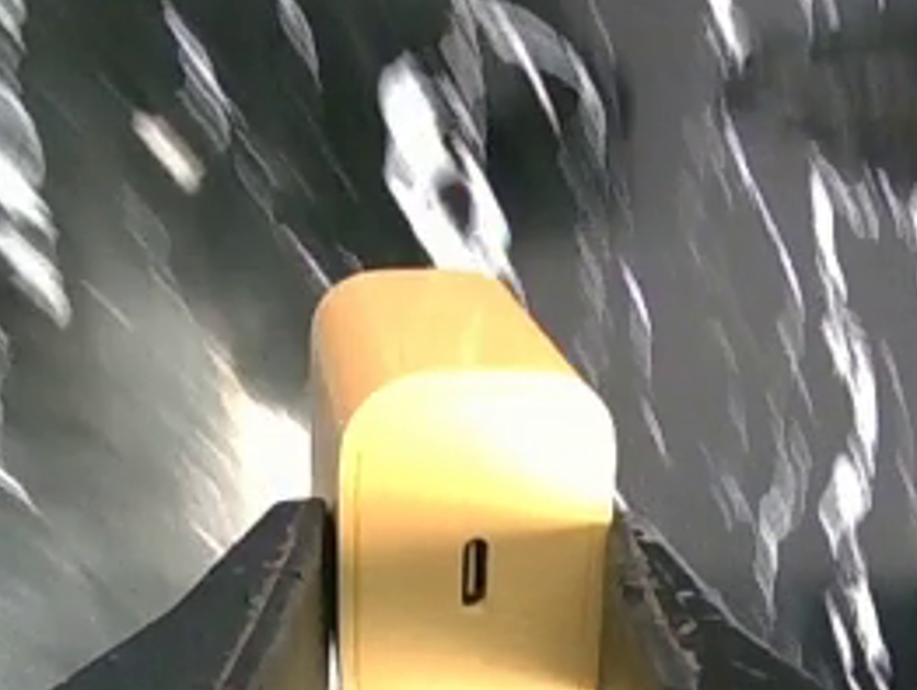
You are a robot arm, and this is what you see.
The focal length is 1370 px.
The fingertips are 10.7 centimeters off the tabletop.
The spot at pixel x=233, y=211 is 0.0 centimeters above the tabletop.
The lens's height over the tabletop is 22.1 centimeters.
